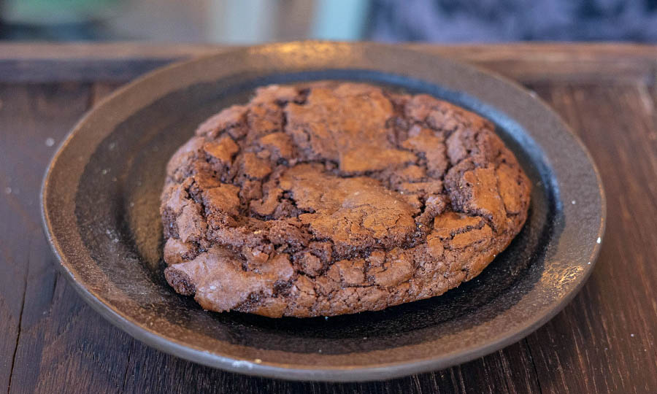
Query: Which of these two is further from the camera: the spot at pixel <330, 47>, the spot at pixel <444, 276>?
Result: The spot at pixel <330, 47>.
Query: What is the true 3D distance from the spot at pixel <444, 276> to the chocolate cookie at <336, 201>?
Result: 0.037 m.
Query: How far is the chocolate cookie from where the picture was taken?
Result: 0.238 m.
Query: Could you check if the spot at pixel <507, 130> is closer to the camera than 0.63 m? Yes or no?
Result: Yes.
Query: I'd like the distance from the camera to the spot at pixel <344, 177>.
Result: 0.249 m.
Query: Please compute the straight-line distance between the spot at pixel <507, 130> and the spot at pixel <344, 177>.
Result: 0.068 m.
